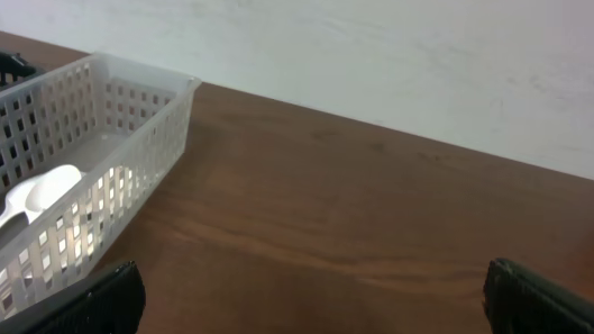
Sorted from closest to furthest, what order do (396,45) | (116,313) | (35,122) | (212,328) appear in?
(116,313)
(212,328)
(35,122)
(396,45)

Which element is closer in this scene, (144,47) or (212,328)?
(212,328)

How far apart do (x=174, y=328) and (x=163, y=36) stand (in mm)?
484

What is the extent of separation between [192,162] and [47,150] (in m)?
0.138

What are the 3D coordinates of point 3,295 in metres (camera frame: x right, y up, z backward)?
(-0.143, -0.062, -0.182)

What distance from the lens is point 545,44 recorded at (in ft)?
1.737

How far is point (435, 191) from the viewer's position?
48.3 centimetres

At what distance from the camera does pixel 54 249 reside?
216mm

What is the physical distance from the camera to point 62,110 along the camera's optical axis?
36.2cm

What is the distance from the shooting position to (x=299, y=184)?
0.429 metres

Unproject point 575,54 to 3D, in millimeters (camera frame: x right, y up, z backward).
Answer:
(423, 170, -532)

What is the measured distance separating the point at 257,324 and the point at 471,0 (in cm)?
51.4

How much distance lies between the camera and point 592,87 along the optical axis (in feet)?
1.814

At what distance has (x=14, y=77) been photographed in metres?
0.347

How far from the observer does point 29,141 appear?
32.8cm

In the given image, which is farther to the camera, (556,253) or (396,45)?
(396,45)

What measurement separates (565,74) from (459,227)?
0.336 metres

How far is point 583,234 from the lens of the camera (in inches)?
18.70

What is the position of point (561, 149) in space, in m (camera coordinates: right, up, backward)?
(0.457, 0.031, -0.611)

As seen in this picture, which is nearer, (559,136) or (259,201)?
(259,201)

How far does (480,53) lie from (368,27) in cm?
17.7

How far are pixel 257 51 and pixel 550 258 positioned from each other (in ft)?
1.614

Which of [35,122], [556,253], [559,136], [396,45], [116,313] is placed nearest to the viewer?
[116,313]
